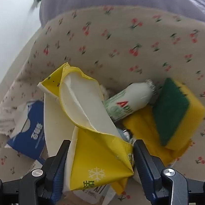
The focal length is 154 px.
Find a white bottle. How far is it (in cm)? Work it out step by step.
Pixel: (130, 101)
Endpoints: (124, 89), (138, 110)
Size in pixels = sqrt((138 - 124)^2 + (110 - 89)^2) = 25 px
Real size: about 3.5 cm
Depth = focal length * real size / size in pixels = 154 * 3.5 / 25 = 21.6 cm
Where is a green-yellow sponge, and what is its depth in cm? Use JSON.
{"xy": [175, 114], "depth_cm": 14.7}
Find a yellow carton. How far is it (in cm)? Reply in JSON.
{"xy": [95, 153], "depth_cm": 9.4}
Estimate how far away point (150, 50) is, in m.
0.188
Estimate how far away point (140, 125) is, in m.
0.199
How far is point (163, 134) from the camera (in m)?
0.160
